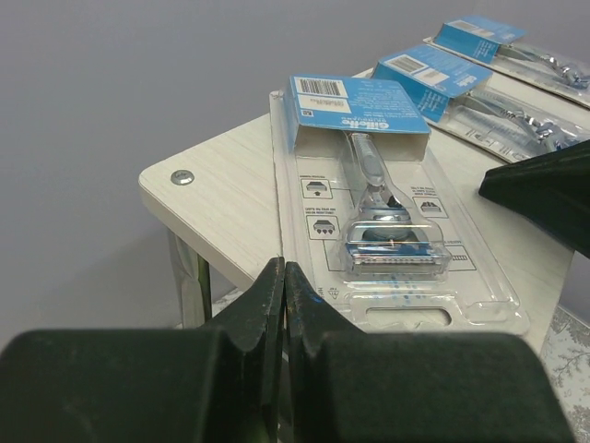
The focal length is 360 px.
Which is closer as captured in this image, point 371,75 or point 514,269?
point 514,269

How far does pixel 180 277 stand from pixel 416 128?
0.589ft

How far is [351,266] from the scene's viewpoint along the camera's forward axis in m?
0.153

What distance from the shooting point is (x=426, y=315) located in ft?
0.491

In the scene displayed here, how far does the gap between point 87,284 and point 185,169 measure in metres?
0.240

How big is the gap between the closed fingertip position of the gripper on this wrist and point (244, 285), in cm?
2.2

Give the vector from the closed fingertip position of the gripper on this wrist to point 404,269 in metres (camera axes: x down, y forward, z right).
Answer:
(0.001, 0.007, 0.052)

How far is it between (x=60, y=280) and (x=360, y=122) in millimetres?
307

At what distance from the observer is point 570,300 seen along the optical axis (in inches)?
25.04

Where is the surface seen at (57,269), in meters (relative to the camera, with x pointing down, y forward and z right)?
(0.040, 0.328, -0.211)

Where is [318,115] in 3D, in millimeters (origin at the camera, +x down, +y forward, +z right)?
(-64, 211, 18)

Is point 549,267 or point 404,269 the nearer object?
point 404,269

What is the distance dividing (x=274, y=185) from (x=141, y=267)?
268mm

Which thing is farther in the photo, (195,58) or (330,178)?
(195,58)

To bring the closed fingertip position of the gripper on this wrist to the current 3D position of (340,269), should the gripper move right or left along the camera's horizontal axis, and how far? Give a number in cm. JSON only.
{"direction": "right", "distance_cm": 2.4}

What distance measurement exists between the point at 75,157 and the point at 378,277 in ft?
0.824

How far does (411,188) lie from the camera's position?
208 millimetres

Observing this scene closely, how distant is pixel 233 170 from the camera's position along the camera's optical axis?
0.658 feet

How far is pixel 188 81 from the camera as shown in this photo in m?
0.311

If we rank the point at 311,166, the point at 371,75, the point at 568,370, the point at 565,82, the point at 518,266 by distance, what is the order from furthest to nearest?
1. the point at 568,370
2. the point at 565,82
3. the point at 371,75
4. the point at 311,166
5. the point at 518,266

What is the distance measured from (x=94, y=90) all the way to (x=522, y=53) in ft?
1.387

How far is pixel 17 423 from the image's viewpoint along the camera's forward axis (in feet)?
0.094

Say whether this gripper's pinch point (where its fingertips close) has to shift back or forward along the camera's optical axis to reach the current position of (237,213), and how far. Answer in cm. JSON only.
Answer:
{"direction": "forward", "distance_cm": 2.8}

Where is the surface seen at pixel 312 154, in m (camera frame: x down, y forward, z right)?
(-0.042, 0.217, 0.015)

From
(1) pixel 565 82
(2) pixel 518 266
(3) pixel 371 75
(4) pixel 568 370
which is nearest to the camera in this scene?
(2) pixel 518 266

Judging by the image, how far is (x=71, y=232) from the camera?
316 millimetres

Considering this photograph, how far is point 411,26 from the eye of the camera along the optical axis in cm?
49.0
